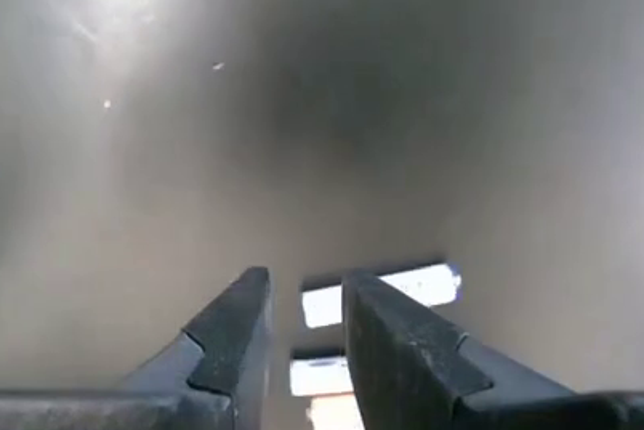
(1) How far must the fingertips go to be at the silvery-white battery located at 431,283? Reply in plain English.
Solution: The gap between the jaw tips and the silvery-white battery located at 431,283 is about 53 mm.
